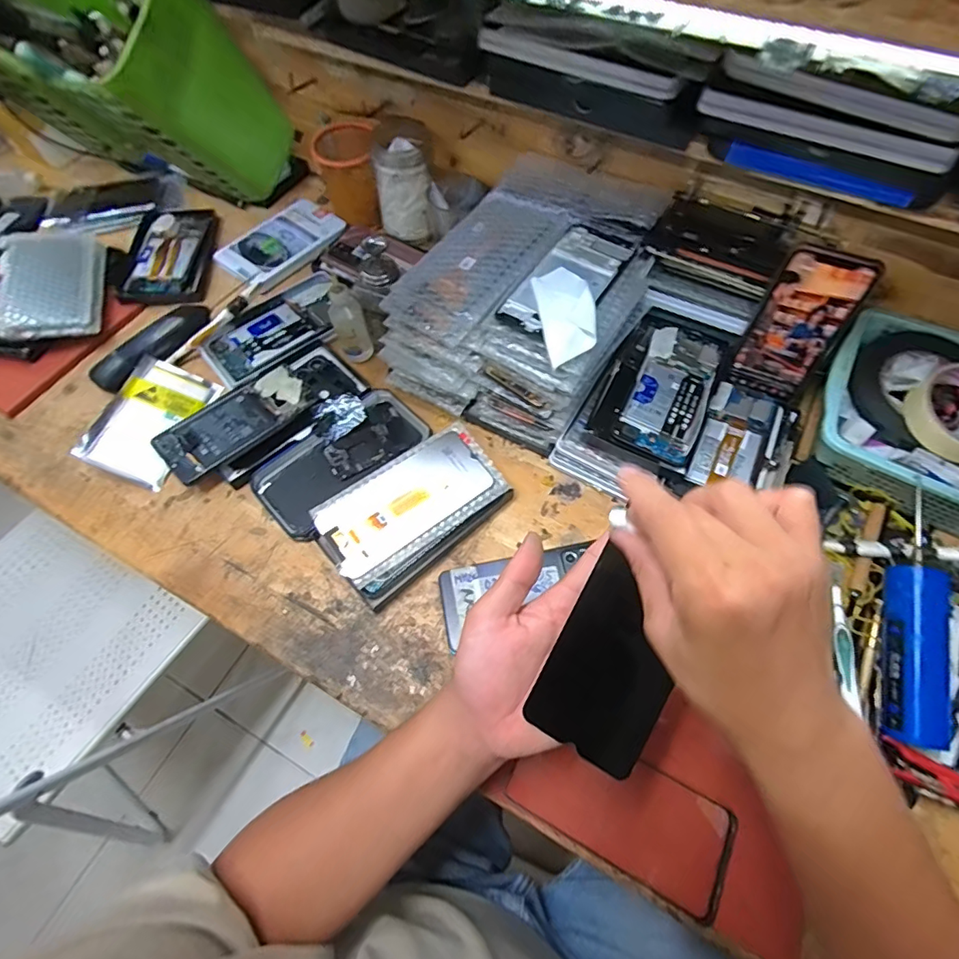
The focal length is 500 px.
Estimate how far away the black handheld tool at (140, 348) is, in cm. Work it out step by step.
Edge pixels: (96, 386), (207, 307)
Actual size across the line of sight: about 15.6 cm
Size in pixels = sqrt((207 - 96)^2 + (386 - 307)^2) = 136 px
Distance from the camera = focal length * actual size / size in pixels = 500 * 15.6 / 136 = 57.4 cm
